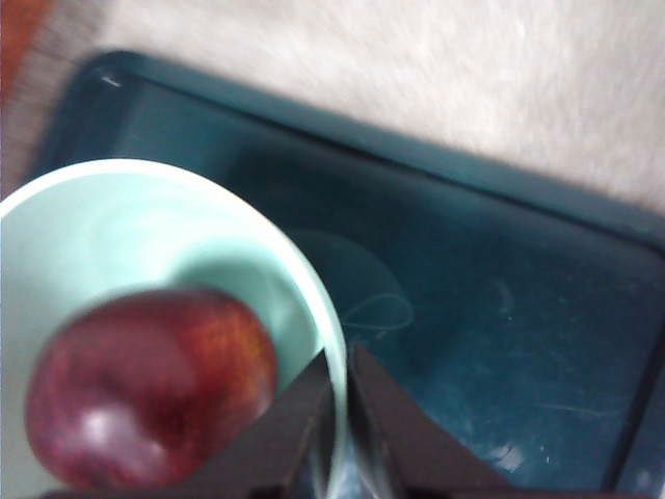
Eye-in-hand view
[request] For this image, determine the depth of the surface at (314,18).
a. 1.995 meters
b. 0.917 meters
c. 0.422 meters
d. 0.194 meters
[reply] d
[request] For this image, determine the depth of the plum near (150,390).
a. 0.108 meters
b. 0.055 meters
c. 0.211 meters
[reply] a
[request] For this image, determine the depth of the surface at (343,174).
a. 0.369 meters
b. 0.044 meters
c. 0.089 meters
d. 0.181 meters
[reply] d
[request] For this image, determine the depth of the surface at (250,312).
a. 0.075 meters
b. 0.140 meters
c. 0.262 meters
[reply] b
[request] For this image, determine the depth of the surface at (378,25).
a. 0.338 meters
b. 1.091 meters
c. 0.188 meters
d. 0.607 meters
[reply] c
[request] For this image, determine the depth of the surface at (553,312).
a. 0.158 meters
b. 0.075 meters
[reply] a
